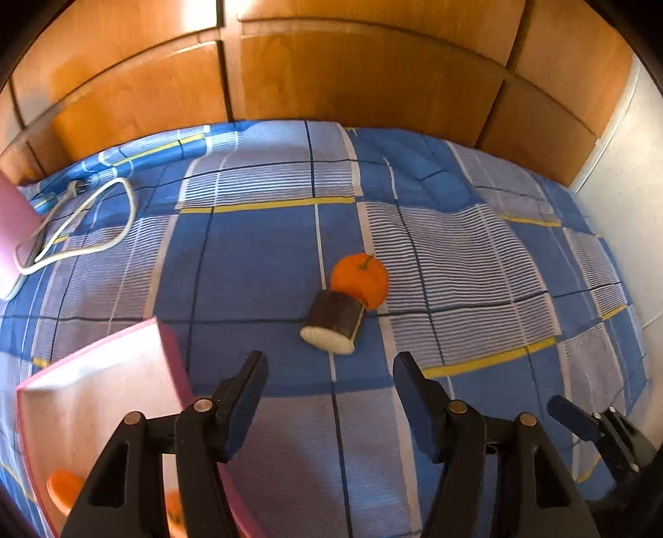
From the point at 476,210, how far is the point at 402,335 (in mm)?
162

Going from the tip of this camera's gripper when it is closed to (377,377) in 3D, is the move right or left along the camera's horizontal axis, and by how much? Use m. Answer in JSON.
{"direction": "right", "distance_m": 0.031}

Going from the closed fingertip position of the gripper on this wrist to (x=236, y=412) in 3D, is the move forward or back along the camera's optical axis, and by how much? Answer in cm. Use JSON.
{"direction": "back", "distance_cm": 5.8}

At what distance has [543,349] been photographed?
0.548ft

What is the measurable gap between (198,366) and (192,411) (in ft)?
0.291

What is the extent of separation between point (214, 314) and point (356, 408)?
0.372ft

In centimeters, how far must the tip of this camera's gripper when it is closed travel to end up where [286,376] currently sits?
3.8

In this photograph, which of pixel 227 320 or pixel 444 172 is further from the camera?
pixel 444 172

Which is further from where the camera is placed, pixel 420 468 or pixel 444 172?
pixel 444 172

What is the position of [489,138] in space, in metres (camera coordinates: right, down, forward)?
(0.275, -0.258, 0.318)

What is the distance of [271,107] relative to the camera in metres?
0.263

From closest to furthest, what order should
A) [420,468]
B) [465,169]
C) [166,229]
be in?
[420,468] < [166,229] < [465,169]

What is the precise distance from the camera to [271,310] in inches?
6.74

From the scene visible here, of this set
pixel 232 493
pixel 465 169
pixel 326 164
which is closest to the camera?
pixel 232 493

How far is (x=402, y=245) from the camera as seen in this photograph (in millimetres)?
207

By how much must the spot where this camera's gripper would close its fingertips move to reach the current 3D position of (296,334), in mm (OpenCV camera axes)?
(-22, -5, 34)

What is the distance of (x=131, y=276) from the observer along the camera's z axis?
16.9 centimetres

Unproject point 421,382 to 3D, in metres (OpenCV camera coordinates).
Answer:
(0.035, 0.036, 0.088)

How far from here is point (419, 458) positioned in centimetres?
12.7

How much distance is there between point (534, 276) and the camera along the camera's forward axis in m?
0.189

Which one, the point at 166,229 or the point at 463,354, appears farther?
the point at 166,229

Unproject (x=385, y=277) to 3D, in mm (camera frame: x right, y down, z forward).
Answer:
(36, -7, 162)

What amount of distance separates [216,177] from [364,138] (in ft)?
0.593

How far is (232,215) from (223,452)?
0.642 ft

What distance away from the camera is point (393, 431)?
137 mm

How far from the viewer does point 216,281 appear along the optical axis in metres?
0.177

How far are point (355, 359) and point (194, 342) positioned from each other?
109 mm
